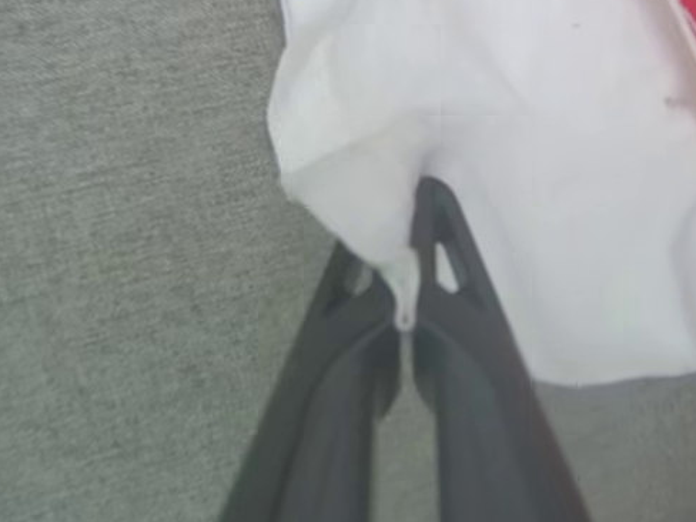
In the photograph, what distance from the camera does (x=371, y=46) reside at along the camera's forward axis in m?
0.14

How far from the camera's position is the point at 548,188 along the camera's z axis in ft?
0.49

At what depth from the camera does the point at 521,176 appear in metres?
0.15

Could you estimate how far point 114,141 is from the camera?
147 millimetres

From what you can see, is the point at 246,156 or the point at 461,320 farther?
the point at 246,156

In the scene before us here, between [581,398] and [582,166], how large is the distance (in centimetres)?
5.4

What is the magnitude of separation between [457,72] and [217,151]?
0.176ft

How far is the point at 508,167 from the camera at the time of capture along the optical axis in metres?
0.15

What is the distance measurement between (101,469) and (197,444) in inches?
0.72

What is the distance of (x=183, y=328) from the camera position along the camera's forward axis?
150mm

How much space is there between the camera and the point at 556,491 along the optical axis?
0.06 meters

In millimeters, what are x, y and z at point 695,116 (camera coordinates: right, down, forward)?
(81, -33, 153)

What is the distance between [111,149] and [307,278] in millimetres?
48

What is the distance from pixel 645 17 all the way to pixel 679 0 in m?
0.01

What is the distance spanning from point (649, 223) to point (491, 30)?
5.7 centimetres

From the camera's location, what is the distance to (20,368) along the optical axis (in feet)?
0.48

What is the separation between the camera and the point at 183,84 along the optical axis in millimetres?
149

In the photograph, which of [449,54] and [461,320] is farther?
[449,54]

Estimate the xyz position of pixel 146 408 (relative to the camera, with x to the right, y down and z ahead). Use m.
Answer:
(-0.039, 0.029, 0.150)

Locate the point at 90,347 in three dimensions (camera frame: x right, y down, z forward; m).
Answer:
(-0.050, 0.016, 0.148)

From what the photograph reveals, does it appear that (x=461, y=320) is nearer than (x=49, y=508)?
Yes
